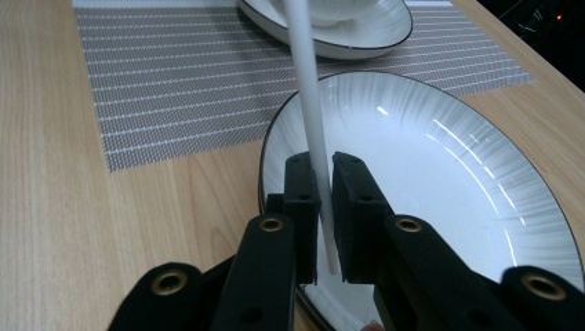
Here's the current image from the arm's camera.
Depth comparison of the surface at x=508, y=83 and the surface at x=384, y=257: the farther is the surface at x=508, y=83.
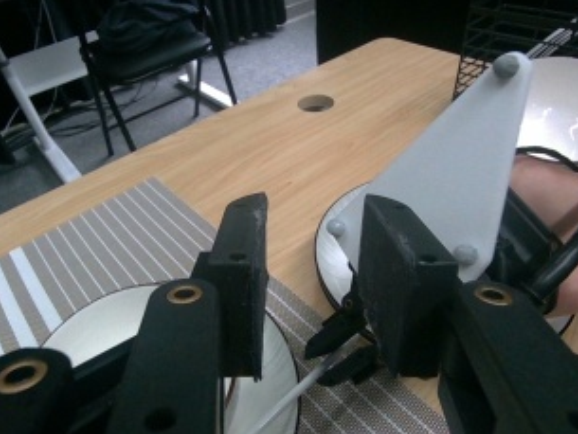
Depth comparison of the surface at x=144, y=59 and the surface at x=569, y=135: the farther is the surface at x=144, y=59.
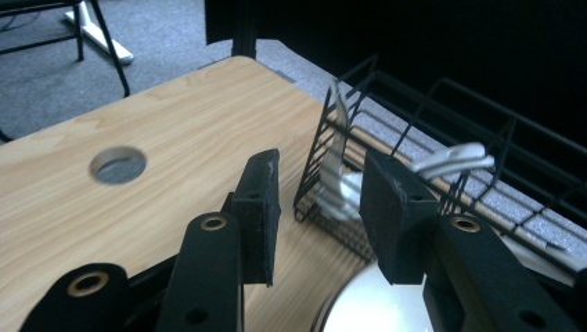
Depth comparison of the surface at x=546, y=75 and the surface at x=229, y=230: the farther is the surface at x=546, y=75.
